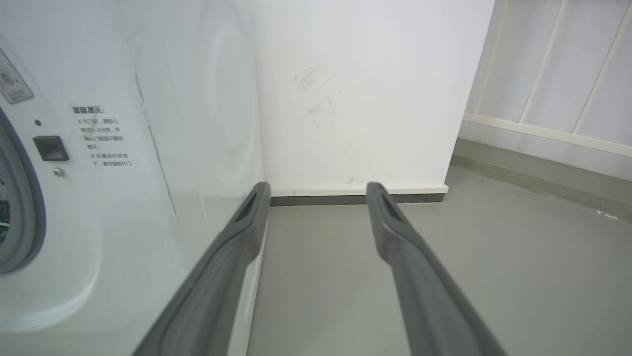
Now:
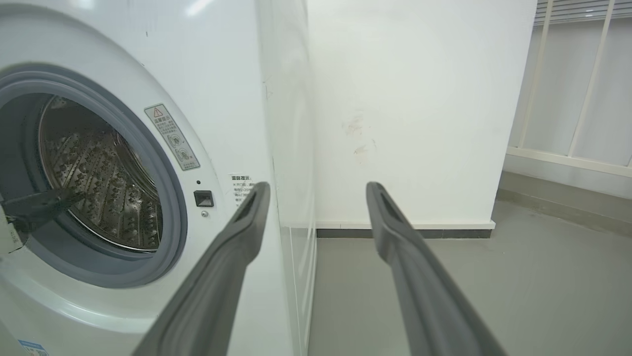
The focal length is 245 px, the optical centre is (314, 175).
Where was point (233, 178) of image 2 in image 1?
[75, 110]
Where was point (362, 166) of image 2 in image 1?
[317, 127]
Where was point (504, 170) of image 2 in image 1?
[459, 137]
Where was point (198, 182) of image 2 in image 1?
[38, 122]
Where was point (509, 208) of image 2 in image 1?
[461, 173]
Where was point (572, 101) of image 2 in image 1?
[527, 67]
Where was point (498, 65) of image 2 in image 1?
[463, 15]
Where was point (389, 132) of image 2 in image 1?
[346, 89]
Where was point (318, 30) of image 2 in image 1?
out of view
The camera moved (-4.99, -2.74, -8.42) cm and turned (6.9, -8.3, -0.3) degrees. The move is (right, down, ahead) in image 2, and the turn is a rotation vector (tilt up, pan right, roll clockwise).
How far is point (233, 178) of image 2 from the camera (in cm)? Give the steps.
Same point in image 1: (75, 110)
Lens distortion: too large to triangulate
Depth ≈ 27.6 cm
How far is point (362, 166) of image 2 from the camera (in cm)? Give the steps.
Same point in image 1: (317, 127)
Lens distortion: small
Without the rotation = (317, 127) rotated by (-6.9, 8.3, 0.3) degrees = (353, 157)
Shift in x = 353 - 362 = -9 px, too small to triangulate
Depth ≈ 91.7 cm
